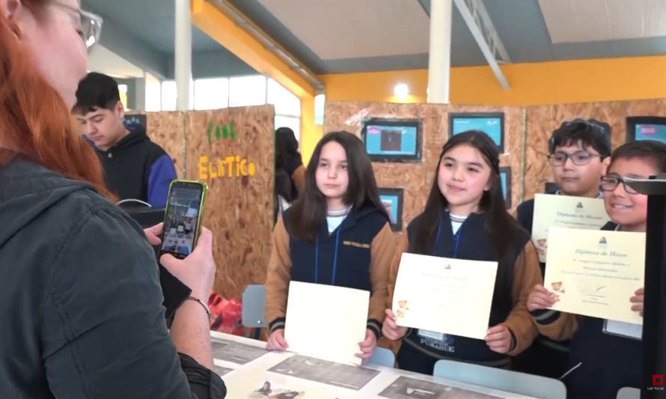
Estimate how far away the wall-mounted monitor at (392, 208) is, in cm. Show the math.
Opposite edges: (395, 188), (395, 230)
True span: about 33.2 cm
Span in the image = 230 - 188 = 42 px
Focal length: about 520 px
Distance from the camera = focal length * true span / span in the image = 520 * 33.2 / 42 = 411.0 cm
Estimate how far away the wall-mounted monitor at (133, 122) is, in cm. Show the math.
Opposite edges: (123, 122), (147, 122)
True span: about 22.5 cm
Span in the image = 147 - 123 = 24 px
Distance from the camera = focal length * true span / span in the image = 520 * 22.5 / 24 = 487.5 cm
